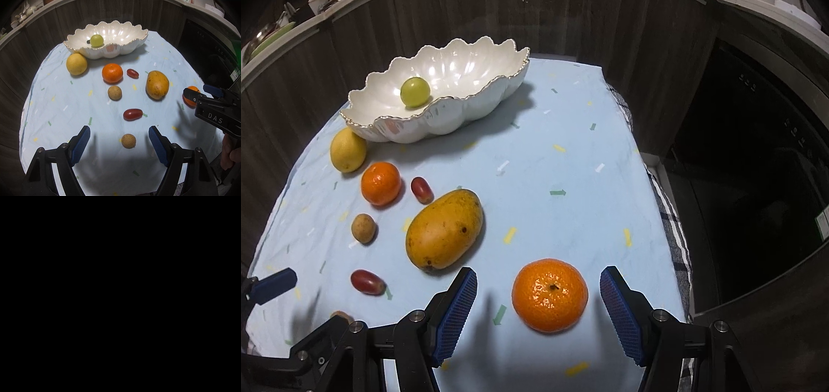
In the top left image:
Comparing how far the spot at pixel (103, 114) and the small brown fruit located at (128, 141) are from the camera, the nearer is the small brown fruit located at (128, 141).
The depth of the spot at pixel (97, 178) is 10.8 centimetres.
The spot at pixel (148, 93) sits 18.6 centimetres from the camera.
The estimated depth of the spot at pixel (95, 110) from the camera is 16.9 centimetres.
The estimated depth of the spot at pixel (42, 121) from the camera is 15.1 centimetres.
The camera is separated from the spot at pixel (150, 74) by 18.0 centimetres.
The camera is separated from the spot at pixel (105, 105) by 17.4 centimetres.
